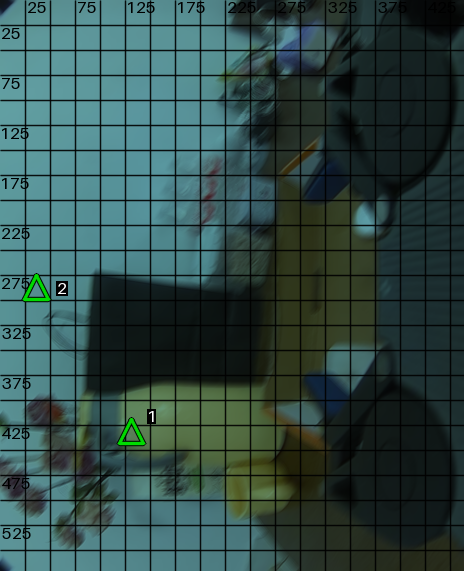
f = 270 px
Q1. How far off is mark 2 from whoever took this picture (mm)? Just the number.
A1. 472

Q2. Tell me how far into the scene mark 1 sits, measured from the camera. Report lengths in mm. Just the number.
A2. 310

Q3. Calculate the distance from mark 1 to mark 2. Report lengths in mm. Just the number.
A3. 399

